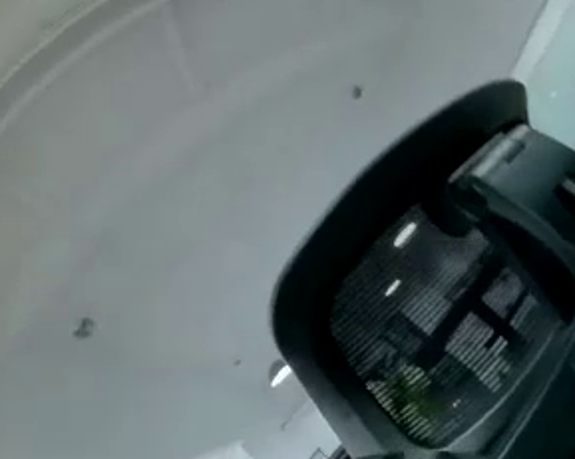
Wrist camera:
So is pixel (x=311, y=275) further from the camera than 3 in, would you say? Yes.
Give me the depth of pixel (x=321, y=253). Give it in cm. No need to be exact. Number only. 14
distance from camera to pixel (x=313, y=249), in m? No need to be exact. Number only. 0.14
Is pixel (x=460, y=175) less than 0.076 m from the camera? No.
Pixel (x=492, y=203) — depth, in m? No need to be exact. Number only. 0.11
